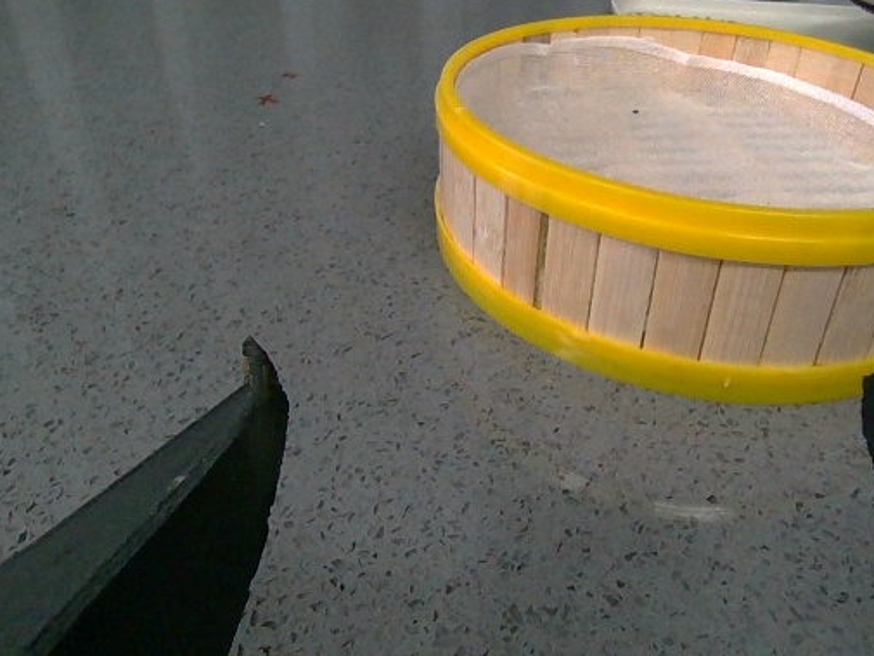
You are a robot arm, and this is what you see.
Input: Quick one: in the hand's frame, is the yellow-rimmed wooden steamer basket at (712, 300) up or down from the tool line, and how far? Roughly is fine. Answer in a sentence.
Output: Shift 39 mm down.
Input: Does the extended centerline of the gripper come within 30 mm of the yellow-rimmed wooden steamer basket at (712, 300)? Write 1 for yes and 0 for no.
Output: 0
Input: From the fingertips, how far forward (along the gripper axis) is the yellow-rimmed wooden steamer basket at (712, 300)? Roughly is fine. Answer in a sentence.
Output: That'd be 83 mm.
